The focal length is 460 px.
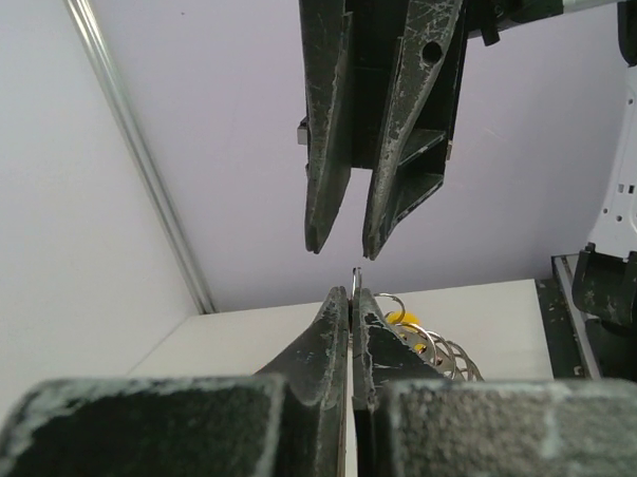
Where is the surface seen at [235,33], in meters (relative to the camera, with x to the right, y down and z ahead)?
(-0.140, -0.349, 0.793)

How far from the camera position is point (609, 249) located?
41.8 cm

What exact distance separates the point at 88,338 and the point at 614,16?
0.945 m

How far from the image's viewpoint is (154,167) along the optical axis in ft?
3.079

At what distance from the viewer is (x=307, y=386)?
73mm

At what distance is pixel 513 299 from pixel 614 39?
40.5 cm

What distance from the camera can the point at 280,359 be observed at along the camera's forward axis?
90mm

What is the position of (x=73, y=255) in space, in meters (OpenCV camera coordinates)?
(-0.397, 0.029, 0.775)

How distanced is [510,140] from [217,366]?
608mm

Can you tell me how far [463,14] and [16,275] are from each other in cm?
72.0

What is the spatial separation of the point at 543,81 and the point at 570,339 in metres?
0.386

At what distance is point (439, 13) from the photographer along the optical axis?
168mm

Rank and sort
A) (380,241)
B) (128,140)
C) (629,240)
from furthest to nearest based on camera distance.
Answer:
1. (128,140)
2. (629,240)
3. (380,241)

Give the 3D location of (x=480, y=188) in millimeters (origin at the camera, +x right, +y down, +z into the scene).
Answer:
(276, -85, 758)

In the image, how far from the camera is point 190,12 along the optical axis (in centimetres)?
80.4

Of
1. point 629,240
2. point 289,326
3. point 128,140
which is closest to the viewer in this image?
point 629,240

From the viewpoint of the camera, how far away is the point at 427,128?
0.666ft

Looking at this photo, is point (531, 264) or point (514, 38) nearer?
point (514, 38)

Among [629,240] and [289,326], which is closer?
[629,240]

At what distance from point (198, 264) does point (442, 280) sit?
517 mm

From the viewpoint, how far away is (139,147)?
0.918m

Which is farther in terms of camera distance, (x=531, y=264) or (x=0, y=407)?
(x=531, y=264)

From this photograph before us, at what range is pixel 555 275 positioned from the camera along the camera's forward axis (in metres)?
0.735
